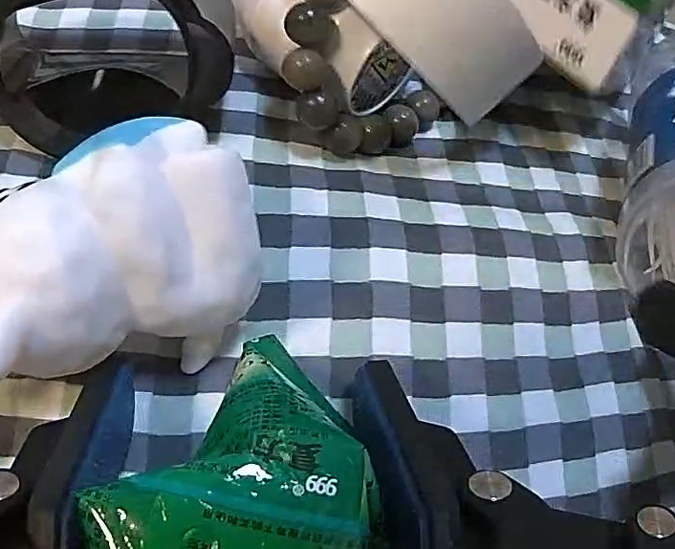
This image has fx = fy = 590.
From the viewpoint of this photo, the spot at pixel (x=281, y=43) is 152 mm away.
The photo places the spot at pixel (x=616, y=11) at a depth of 144 mm.
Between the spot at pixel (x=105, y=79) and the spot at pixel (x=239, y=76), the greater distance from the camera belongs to the spot at pixel (x=239, y=76).
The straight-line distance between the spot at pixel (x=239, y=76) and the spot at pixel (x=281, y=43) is 25 mm.
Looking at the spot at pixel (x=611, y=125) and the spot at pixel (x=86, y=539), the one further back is the spot at pixel (x=611, y=125).
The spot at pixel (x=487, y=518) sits 76 mm from the camera.
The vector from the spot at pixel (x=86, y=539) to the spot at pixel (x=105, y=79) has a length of 114 mm.
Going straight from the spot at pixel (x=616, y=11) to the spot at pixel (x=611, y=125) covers 71 mm.
